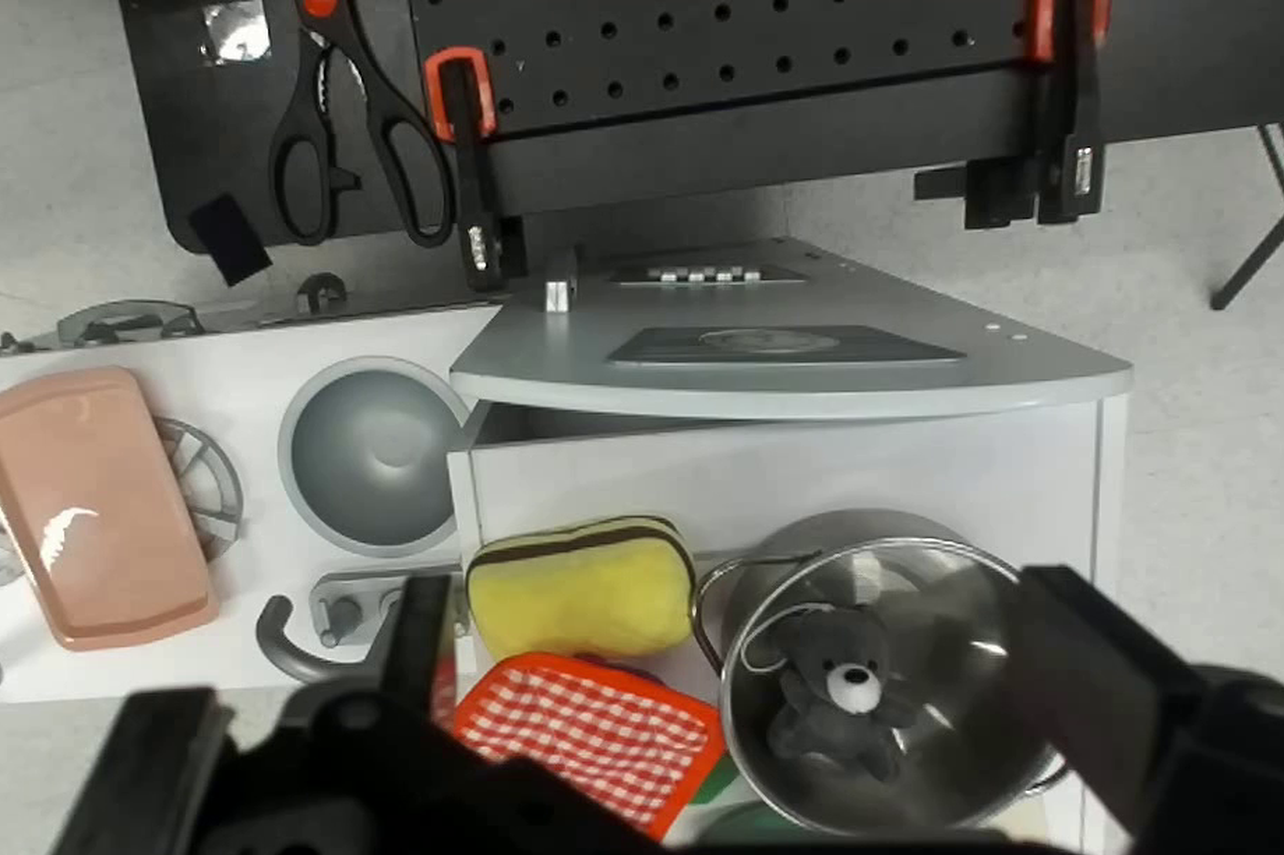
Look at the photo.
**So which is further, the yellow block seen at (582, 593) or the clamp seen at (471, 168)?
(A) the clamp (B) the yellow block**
(A)

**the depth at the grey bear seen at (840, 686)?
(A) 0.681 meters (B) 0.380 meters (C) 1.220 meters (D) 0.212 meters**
(B)

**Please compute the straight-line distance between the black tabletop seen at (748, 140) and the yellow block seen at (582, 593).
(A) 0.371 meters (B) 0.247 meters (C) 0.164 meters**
(B)

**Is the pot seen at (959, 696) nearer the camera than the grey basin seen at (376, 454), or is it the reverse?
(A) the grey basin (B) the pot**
(B)

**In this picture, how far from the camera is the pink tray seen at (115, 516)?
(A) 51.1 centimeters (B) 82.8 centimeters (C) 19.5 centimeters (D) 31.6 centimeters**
(B)

